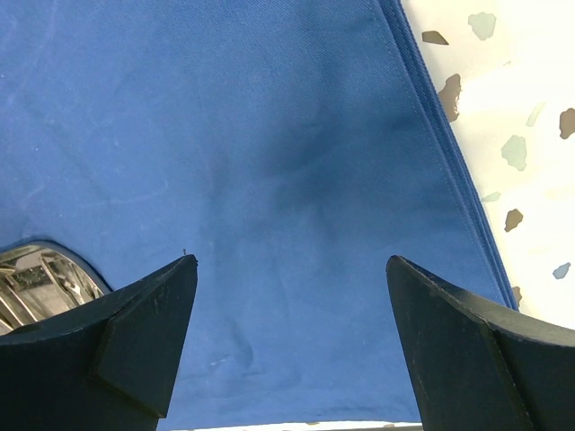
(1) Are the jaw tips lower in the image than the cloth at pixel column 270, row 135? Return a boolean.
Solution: true
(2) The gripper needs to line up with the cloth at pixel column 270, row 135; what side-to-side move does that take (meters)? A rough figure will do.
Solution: left: 0.01 m
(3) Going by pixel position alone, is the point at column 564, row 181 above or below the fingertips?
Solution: above
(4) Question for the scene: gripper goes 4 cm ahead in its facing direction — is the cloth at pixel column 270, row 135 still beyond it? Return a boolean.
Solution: true
